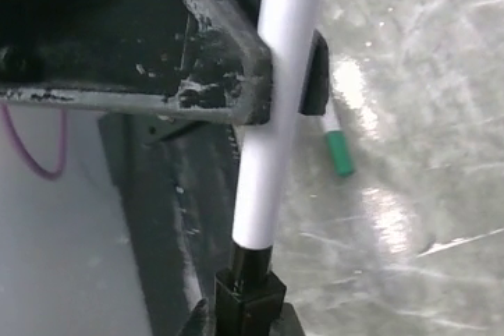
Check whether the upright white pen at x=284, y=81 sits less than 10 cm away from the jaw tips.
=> Yes.
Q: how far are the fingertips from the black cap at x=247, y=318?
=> 0.028 m.
